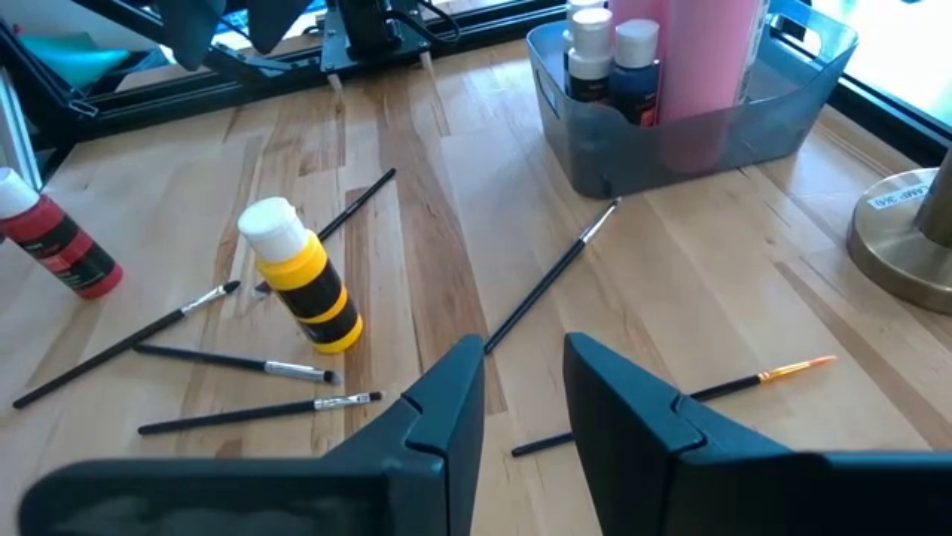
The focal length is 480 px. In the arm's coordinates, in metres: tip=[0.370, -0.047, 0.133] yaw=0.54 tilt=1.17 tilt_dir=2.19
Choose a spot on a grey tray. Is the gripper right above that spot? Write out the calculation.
Grey tray: pixel (632, 154)
Spot straight below the gripper: below the image
Offset right in the image ≈ 0.072 m
Offset up in the image ≈ 0.221 m
Image right, in the arm's axes = (cos(yaw), sin(yaw)) = (cos(0.54), sin(0.54)) = (0.858, 0.514)
Image up, in the arm's axes = (-sin(yaw), cos(yaw)) = (-0.514, 0.858)
Move = offset right × image right + offset up × image up = 0.072 × (0.858, 0.514) + 0.221 × (-0.514, 0.858) = (-0.052, 0.227) m
Goal = tip + move = (0.370, -0.047) + (-0.052, 0.227) = (0.318, 0.180) m
Length of the move = √((-0.052)² + 0.227²) = 0.233 m
Lined up (within 0.02 m)? 0.233 ≥ 0.02, so no
